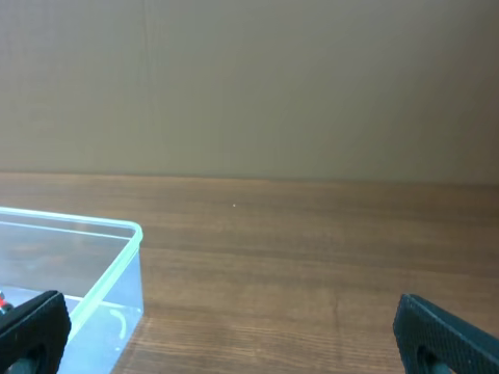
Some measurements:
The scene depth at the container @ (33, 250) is 14.4 inches.
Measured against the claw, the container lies left.
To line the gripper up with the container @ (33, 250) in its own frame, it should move 8.6 inches left and 5.7 inches down.
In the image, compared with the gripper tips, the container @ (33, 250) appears higher.
